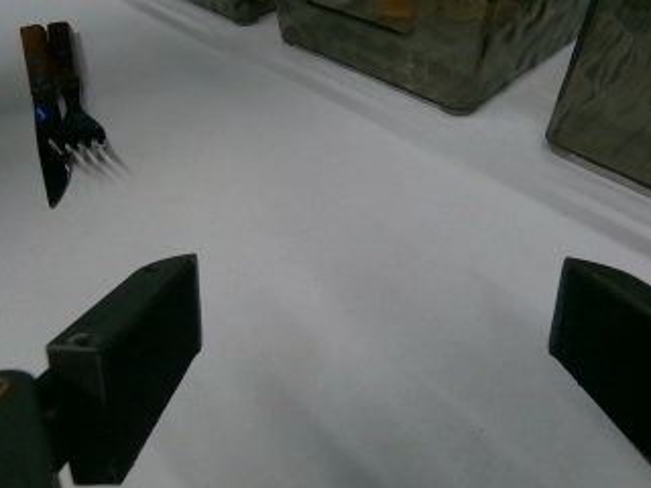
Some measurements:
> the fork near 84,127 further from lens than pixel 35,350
Yep.
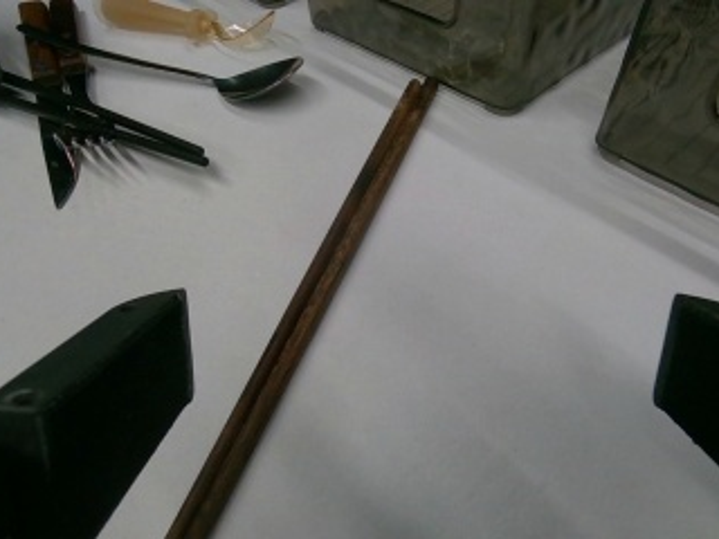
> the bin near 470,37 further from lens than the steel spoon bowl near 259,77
Nope.
